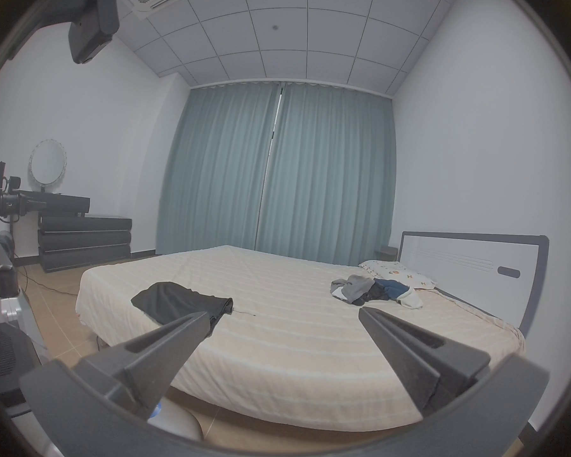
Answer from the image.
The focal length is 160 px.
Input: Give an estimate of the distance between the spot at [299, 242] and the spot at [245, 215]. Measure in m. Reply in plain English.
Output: The vector from the spot at [299, 242] to the spot at [245, 215] has a length of 0.75m.
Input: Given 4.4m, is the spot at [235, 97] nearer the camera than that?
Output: Yes.
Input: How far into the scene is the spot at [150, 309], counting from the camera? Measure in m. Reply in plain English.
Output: From the viewpoint of this photo, the spot at [150, 309] is 0.38m away.
